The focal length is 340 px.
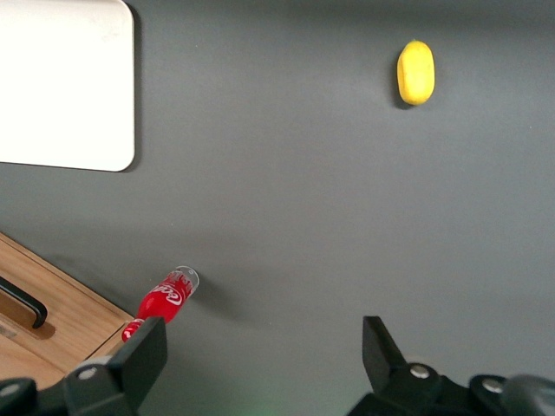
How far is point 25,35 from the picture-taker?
52.2cm

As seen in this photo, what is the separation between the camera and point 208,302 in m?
0.600

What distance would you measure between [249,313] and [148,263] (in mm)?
200

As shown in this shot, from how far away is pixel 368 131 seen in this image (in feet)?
1.716

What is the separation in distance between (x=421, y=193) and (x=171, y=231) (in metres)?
0.422

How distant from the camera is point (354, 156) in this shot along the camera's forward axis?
53.2 cm

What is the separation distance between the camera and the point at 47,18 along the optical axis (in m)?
0.515

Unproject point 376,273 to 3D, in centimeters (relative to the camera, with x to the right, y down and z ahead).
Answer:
(16.2, 11.1, 56.9)

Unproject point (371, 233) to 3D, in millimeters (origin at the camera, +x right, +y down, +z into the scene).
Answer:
(150, 42, 556)

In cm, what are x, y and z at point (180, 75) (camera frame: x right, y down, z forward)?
(-15.8, -20.9, 52.3)

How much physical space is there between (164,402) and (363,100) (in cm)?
66.8

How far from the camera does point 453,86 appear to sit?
502 mm

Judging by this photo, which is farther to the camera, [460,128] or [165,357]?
[460,128]

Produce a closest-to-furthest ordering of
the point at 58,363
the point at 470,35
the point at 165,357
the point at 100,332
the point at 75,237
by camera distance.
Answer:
1. the point at 165,357
2. the point at 58,363
3. the point at 470,35
4. the point at 100,332
5. the point at 75,237

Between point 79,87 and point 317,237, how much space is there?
459 millimetres

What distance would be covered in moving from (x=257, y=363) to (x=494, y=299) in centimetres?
43.3

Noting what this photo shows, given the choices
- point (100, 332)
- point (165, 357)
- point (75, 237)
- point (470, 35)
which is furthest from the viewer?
point (75, 237)

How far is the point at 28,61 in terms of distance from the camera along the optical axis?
1.738 feet

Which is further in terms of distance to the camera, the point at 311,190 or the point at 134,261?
the point at 134,261

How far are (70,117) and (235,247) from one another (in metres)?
0.346

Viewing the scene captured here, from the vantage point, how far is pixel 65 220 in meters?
0.586

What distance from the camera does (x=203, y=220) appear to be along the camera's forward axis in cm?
56.9

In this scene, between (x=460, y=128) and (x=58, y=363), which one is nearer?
(x=58, y=363)
